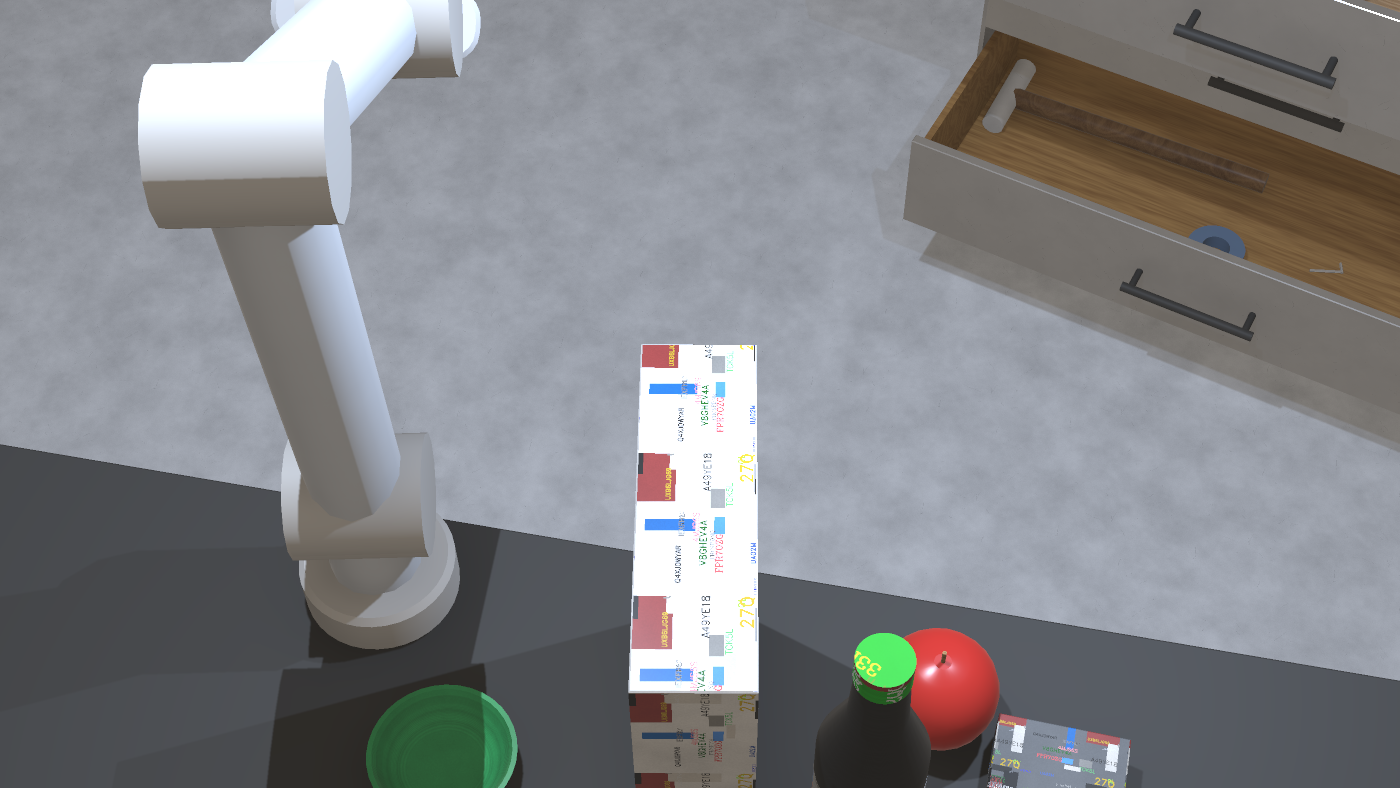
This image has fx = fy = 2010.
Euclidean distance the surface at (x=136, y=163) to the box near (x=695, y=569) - 1.89 m
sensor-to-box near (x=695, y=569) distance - 0.95 m
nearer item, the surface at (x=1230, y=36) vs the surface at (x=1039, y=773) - the surface at (x=1039, y=773)
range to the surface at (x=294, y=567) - 1.27 m
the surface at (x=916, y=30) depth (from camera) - 2.78 m
